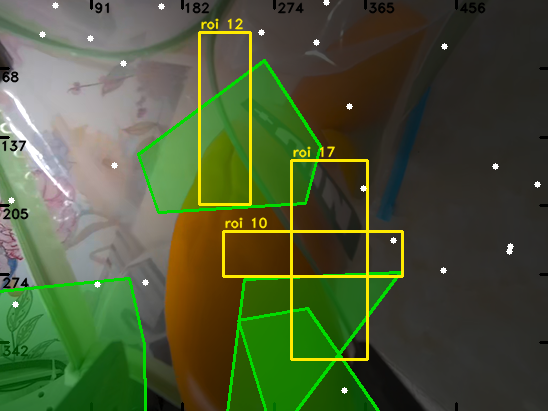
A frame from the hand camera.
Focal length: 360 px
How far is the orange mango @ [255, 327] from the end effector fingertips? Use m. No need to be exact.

0.01

